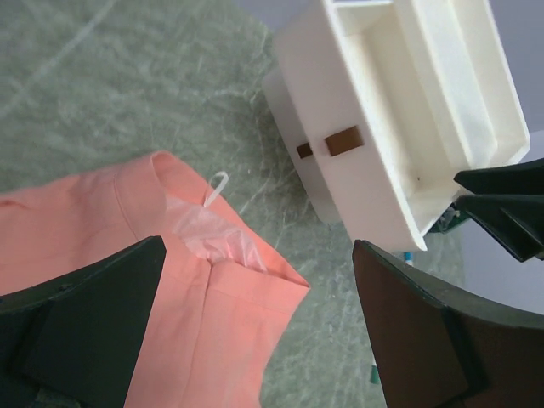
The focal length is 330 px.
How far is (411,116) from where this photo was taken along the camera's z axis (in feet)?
1.329

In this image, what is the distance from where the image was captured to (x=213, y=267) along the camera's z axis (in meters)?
0.402

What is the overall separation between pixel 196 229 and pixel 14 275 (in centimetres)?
17.9

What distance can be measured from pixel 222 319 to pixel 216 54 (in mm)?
367

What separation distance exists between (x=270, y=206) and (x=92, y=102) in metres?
0.269

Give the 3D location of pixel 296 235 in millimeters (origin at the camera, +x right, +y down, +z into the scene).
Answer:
(40, 46, 531)

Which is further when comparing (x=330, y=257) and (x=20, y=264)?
(x=330, y=257)

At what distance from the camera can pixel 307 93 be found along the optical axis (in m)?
0.338

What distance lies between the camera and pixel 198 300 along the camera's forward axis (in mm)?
365

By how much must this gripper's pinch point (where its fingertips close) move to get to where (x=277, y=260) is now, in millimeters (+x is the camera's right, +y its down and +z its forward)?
(15, 59, 321)

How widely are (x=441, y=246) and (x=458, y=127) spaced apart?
1.952 feet

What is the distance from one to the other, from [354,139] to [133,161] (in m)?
0.209

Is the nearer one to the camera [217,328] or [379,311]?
[379,311]

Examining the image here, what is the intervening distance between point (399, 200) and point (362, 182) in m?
0.040

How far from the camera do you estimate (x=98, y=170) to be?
1.062 ft

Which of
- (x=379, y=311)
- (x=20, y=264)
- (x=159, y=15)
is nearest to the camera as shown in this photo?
(x=379, y=311)

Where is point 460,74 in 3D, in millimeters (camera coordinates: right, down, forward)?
(260, -181, 451)

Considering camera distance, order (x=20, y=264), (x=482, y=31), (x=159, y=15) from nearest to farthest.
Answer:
(x=20, y=264), (x=159, y=15), (x=482, y=31)

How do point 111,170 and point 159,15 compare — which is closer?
point 111,170

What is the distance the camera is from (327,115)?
331mm

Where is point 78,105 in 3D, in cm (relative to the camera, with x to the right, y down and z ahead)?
(-20.5, -10.7, 35.1)

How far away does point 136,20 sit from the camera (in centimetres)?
41.1

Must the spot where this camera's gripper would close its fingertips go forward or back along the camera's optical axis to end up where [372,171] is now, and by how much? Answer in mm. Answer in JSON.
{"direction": "forward", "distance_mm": 173}

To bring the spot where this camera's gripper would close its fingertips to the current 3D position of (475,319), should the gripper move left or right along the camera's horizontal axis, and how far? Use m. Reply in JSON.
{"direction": "right", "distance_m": 0.045}

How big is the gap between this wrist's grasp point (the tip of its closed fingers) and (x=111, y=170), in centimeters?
22.3

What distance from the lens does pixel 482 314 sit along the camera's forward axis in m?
0.068

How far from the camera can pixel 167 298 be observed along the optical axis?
1.150ft
